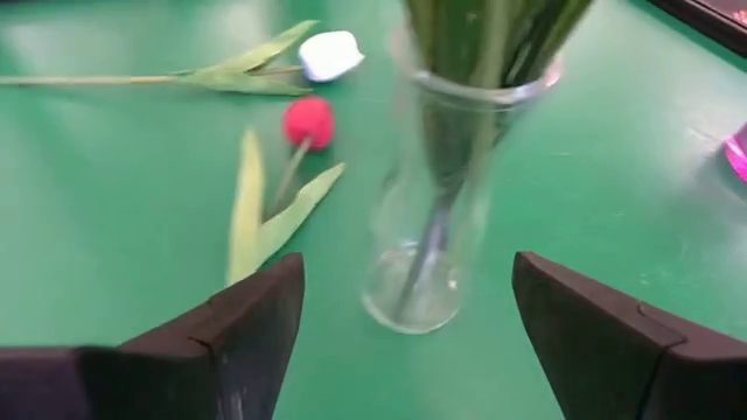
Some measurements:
To line the white bud at pixel <329, 53> up with the gripper, the robot's other arm would have to move it in this image to the right.
The correct sideways move for the gripper to line up with the red tulip bud at pixel <308, 120> is to the left.
the on-screen vertical direction for getting the white bud at pixel <329, 53> to the red tulip bud at pixel <308, 120> is down
